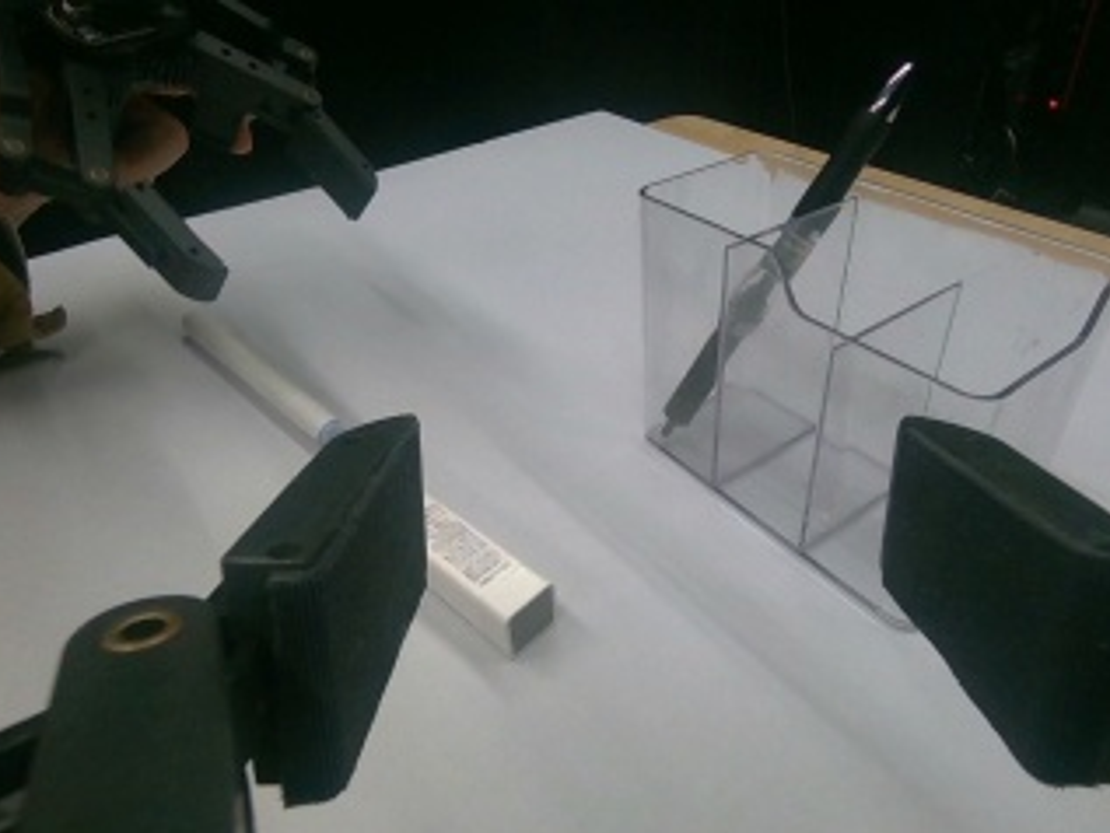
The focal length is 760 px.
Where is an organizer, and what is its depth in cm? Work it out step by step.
Position in the image: (936, 309)
Endpoints: (761, 523), (901, 195)
Size in the image = sqrt((901 - 761)^2 + (523 - 195)^2) = 357 px
Physical size ≈ 11.4 cm
Depth = focal length * physical size / size in the image = 760 * 11.4 / 357 = 24.3 cm
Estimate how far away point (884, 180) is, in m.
0.576
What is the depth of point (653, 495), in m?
0.279
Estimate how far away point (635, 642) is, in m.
0.228
